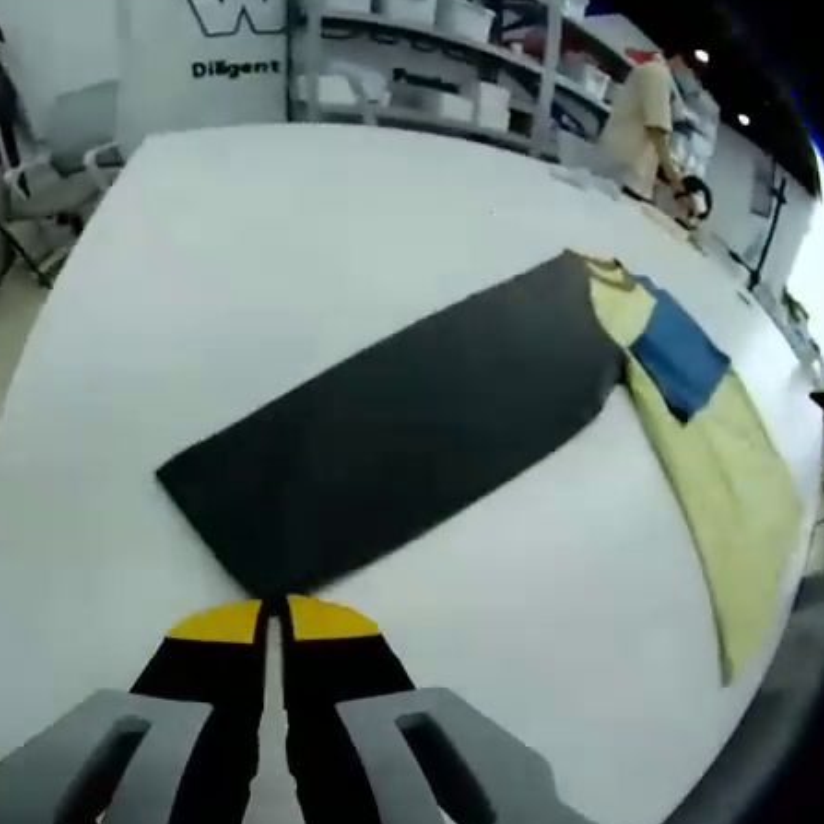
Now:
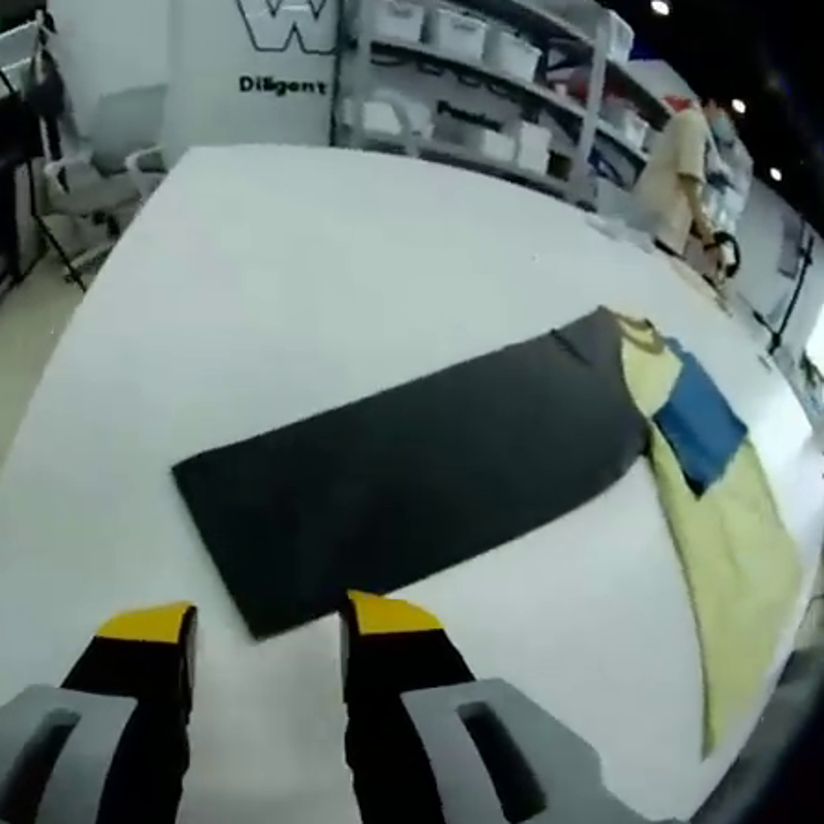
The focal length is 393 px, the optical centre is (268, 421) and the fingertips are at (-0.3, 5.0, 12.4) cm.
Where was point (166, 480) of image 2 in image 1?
[152, 484]
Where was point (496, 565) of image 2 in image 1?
[488, 513]
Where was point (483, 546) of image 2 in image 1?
[472, 497]
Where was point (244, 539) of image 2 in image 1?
[234, 525]
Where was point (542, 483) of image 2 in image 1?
[521, 425]
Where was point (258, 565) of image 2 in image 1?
[251, 549]
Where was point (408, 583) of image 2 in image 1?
[402, 544]
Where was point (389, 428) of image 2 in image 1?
[364, 392]
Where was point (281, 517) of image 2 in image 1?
[269, 499]
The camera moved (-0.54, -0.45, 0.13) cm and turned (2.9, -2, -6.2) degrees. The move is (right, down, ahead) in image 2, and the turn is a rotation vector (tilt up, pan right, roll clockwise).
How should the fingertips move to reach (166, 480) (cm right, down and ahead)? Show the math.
In image 1: (152, 484)
Lens distortion: too large to triangulate
Depth ≈ 17.7 cm
Right of the camera = (x - centre x) · depth / focal length = (166 - 268) · 17.7 / 393 = -4.6 cm
Down from the camera = (y - centre y) · depth / focal length = (480 - 421) · 17.7 / 393 = 2.7 cm
From the fingertips = (right, down, depth) - fingertips = (-4.6, 2.7, 17.7) - (-0.3, 5.0, 12.4) = (-4.3, -2.3, 5.3) cm
If I closed now, would that point be between the fingertips? no
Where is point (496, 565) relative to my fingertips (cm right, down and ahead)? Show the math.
In image 1: (488, 513)
Lens distortion: too large to triangulate
Depth ≈ 14.9 cm
Right of the camera ≈ 10.5 cm
Down from the camera ≈ 6.6 cm
From the fingertips = (right, down, depth) - fingertips = (10.5, 6.6, 14.9) - (-0.3, 5.0, 12.4) = (10.8, 1.6, 2.5) cm
If I closed now, would that point be between the fingertips? no
